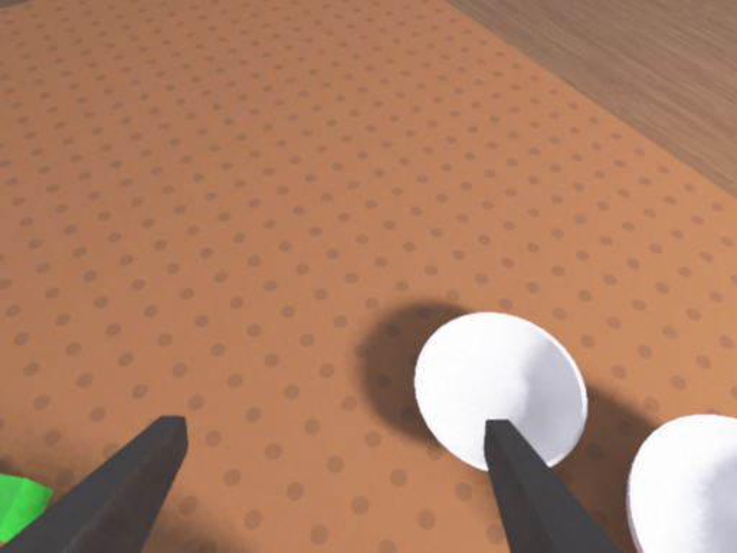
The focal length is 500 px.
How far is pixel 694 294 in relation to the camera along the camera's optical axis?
47.4cm

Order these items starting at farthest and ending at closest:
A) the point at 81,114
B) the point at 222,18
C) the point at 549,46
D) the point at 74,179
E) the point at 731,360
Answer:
1. the point at 549,46
2. the point at 222,18
3. the point at 81,114
4. the point at 74,179
5. the point at 731,360

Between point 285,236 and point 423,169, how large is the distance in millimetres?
179

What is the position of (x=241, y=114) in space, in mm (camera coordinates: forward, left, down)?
(617, 158, -201)

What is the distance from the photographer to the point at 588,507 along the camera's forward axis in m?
0.36

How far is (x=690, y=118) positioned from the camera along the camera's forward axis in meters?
1.59

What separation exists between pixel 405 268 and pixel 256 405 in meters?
0.19

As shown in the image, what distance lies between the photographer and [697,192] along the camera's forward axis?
21.70 inches

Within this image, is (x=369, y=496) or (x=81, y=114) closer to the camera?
(x=369, y=496)

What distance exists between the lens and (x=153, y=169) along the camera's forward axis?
1.837ft

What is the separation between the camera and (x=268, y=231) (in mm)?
511

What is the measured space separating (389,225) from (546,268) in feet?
0.53

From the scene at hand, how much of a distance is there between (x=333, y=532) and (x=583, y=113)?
56.1cm

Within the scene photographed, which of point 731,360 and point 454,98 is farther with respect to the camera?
point 454,98

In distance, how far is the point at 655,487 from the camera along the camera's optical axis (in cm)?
36.6

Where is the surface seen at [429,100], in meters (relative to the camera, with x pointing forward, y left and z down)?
(0.639, -0.079, -0.227)

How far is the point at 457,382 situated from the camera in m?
0.41
